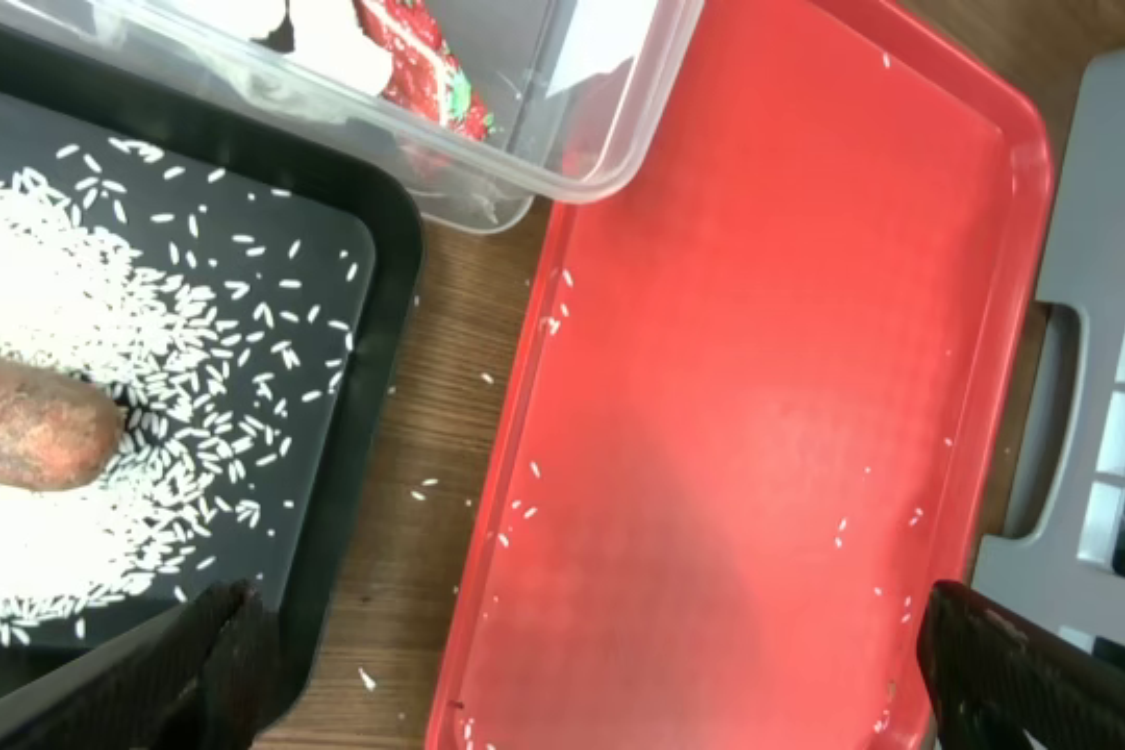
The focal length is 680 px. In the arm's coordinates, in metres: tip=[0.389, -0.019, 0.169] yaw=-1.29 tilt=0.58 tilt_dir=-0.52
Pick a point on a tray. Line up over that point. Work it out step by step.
Tray: pixel (778, 305)
Going straight down, the gripper lands at: (391, 434)
Error right in the picture ≈ 0.183 m
Error up in the picture ≈ 0.054 m
Picture right, in the arm's axes = (cos(yaw), sin(yaw)) = (cos(-1.29), sin(-1.29)) = (0.277, -0.961)
Picture up, in the arm's axes = (-sin(yaw), cos(yaw)) = (0.961, 0.277)
Move = error right * picture right + error up * picture up = 0.183 * (0.277, -0.961) + 0.054 * (0.961, 0.277) = (0.103, -0.161) m
New position = tip + move = (0.389, -0.019) + (0.103, -0.161) = (0.492, -0.180) m
Distance to move = sqrt(0.103^2 + (-0.161)^2) = 0.191 m
Already lined up (within 0.02 m)? 0.191 >= 0.02, so no
